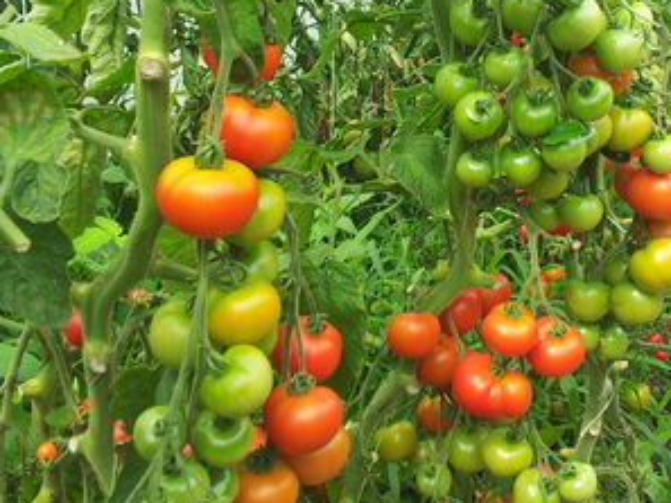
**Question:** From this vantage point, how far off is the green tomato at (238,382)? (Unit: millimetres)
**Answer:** 978 mm.

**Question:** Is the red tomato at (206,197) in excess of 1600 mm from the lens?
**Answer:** no

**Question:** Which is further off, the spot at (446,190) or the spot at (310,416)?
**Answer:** It's the spot at (446,190).

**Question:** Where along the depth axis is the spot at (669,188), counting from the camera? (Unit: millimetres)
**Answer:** Its depth is about 1289 mm.

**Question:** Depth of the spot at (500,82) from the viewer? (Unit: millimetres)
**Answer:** Depth: 1161 mm.

